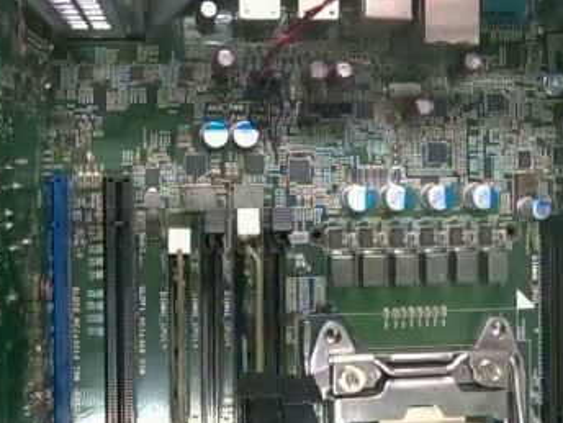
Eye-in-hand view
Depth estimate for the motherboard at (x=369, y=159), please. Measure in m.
Roughly 0.215 m from the viewpoint.
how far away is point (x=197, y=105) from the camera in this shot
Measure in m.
The camera is 0.204 m from point (x=197, y=105).
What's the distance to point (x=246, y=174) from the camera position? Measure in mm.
Estimated at 209 mm.
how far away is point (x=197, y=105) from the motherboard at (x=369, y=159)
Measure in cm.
Around 5.9 cm.
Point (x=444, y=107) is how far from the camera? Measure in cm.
Estimated at 21.8 cm.
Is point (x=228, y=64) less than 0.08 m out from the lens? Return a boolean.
false
